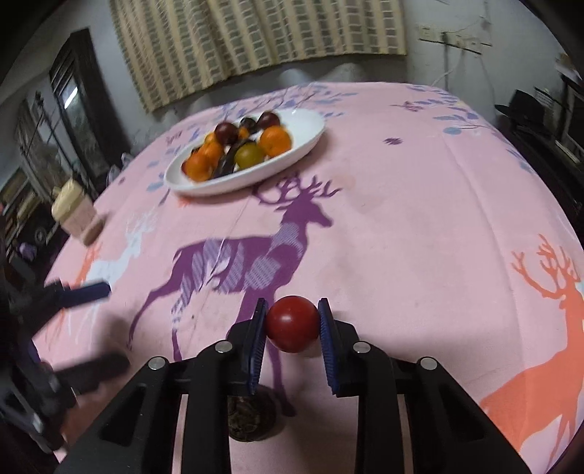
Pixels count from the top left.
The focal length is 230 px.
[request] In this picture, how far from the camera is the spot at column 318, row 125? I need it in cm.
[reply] 28.3
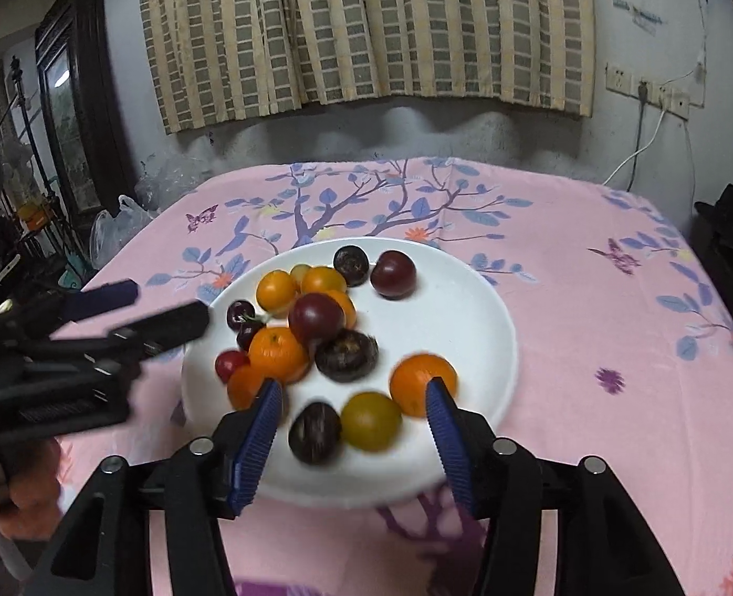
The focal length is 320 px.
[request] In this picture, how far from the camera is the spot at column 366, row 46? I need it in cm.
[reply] 62.6
